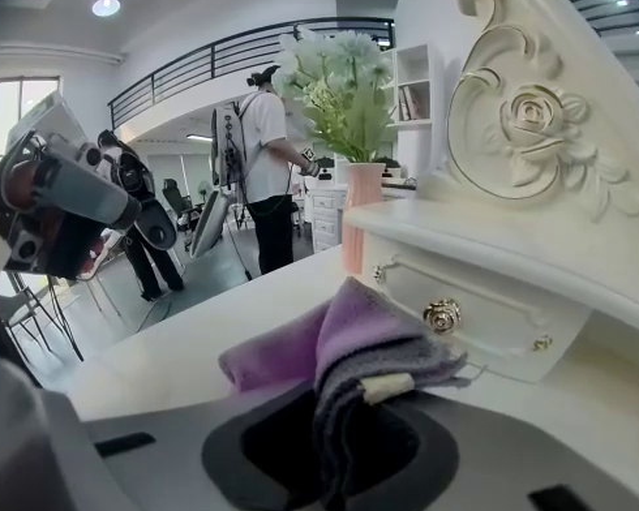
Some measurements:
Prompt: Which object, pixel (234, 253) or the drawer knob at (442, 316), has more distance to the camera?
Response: pixel (234, 253)

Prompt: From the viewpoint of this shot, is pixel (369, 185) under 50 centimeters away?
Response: yes

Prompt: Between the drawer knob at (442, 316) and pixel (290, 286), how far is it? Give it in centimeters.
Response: 16.9 centimeters

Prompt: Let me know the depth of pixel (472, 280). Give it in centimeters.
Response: 9.4 centimeters

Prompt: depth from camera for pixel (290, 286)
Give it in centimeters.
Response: 23.1 centimeters

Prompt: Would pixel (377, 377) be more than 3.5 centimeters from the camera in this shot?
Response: yes

